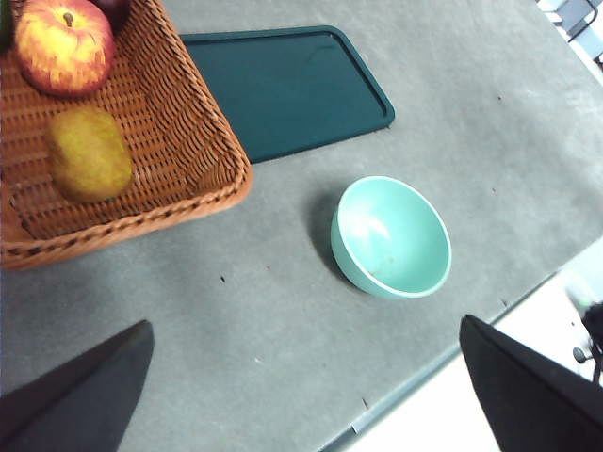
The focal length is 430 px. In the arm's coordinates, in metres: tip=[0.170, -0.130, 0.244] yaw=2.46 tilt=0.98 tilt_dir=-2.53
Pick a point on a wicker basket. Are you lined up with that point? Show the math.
Wicker basket: at (179, 141)
Going straight down, the gripper lands at: (193, 431)
Gap right in the picture: about -0.048 m
Gap up in the picture: about 0.226 m
Picture right, in the arm's axes = (cos(yaw), sin(yaw)) = (cos(2.46), sin(2.46)) = (-0.777, 0.630)
Picture up, in the arm's axes = (-sin(yaw), cos(yaw)) = (-0.630, -0.777)
Move = gap right * picture right + gap up * picture up = -0.048 * (-0.777, 0.630) + 0.226 * (-0.630, -0.777) = (-0.105, -0.206) m
Goal = tip + move = (0.170, -0.130) + (-0.105, -0.206) = (0.065, -0.336) m
Length of the move = sqrt((-0.105)^2 + (-0.206)^2) = 0.231 m
Lined up (within 0.02 m)? 0.231 >= 0.02, so no
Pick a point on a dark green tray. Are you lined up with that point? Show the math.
Dark green tray: at (283, 89)
Going straight down, the gripper lands at: (193, 431)
Gap right in the picture: about 0.050 m
Gap up in the picture: about 0.354 m
Picture right, in the arm's axes = (cos(yaw), sin(yaw)) = (cos(2.46), sin(2.46)) = (-0.777, 0.630)
Picture up, in the arm's axes = (-sin(yaw), cos(yaw)) = (-0.630, -0.777)
Move = gap right * picture right + gap up * picture up = 0.050 * (-0.777, 0.630) + 0.354 * (-0.630, -0.777) = (-0.262, -0.244) m
Goal = tip + move = (0.170, -0.130) + (-0.262, -0.244) = (-0.092, -0.374) m
Length of the move = sqrt((-0.262)^2 + (-0.244)^2) = 0.358 m
Lined up (within 0.02 m)? 0.358 >= 0.02, so no
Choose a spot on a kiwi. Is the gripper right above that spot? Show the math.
Kiwi: at (89, 153)
Going straight down, the gripper lands at: (193, 431)
Gap right in the picture: about -0.104 m
Gap up in the picture: about 0.164 m
Picture right, in the arm's axes = (cos(yaw), sin(yaw)) = (cos(2.46), sin(2.46)) = (-0.777, 0.630)
Picture up, in the arm's axes = (-sin(yaw), cos(yaw)) = (-0.630, -0.777)
Move = gap right * picture right + gap up * picture up = -0.104 * (-0.777, 0.630) + 0.164 * (-0.630, -0.777) = (-0.023, -0.193) m
Goal = tip + move = (0.170, -0.130) + (-0.023, -0.193) = (0.147, -0.323) m
Length of the move = sqrt((-0.023)^2 + (-0.193)^2) = 0.194 m
Lined up (within 0.02 m)? 0.194 >= 0.02, so no
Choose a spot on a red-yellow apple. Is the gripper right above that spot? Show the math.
Red-yellow apple: at (64, 44)
Going straight down, the gripper lands at: (193, 431)
Gap right in the picture: about -0.138 m
Gap up in the picture: about 0.241 m
Picture right, in the arm's axes = (cos(yaw), sin(yaw)) = (cos(2.46), sin(2.46)) = (-0.777, 0.630)
Picture up, in the arm's axes = (-sin(yaw), cos(yaw)) = (-0.630, -0.777)
Move = gap right * picture right + gap up * picture up = -0.138 * (-0.777, 0.630) + 0.241 * (-0.630, -0.777) = (-0.045, -0.274) m
Goal = tip + move = (0.170, -0.130) + (-0.045, -0.274) = (0.125, -0.404) m
Length of the move = sqrt((-0.045)^2 + (-0.274)^2) = 0.278 m
Lined up (within 0.02 m)? 0.278 >= 0.02, so no
